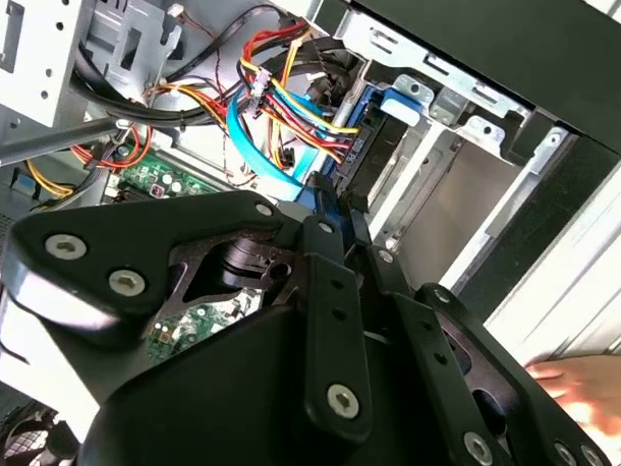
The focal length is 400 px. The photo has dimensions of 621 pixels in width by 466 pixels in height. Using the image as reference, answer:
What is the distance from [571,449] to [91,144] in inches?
12.99

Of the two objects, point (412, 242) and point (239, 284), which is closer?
point (239, 284)

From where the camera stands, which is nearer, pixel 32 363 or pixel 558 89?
pixel 32 363

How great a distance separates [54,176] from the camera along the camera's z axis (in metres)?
0.360

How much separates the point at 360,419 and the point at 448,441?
0.016 m

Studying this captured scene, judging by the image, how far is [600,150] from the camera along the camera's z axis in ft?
0.512

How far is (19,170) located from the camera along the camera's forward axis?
359 millimetres

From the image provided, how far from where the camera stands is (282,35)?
191mm

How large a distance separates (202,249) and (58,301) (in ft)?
0.116

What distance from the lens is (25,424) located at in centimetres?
33.4

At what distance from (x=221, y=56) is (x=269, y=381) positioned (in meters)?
0.300

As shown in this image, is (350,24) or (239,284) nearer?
(239,284)

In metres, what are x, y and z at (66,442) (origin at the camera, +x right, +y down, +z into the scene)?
(-0.201, 0.172, 0.327)

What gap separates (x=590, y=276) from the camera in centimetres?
36.1

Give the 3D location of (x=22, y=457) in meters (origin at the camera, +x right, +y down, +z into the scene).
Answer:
(-0.224, 0.175, 0.309)

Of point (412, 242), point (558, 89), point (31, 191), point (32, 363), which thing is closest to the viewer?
point (32, 363)

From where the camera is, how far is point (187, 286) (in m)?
0.098

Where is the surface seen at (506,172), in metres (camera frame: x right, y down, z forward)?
(0.094, -0.029, 0.193)

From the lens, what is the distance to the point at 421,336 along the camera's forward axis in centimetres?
8.9

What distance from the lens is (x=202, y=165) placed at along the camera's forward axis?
1.130ft

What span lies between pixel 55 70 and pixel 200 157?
0.565 ft

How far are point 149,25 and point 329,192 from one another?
190mm

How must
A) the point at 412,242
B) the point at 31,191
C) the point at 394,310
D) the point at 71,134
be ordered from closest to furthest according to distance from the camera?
1. the point at 394,310
2. the point at 71,134
3. the point at 412,242
4. the point at 31,191
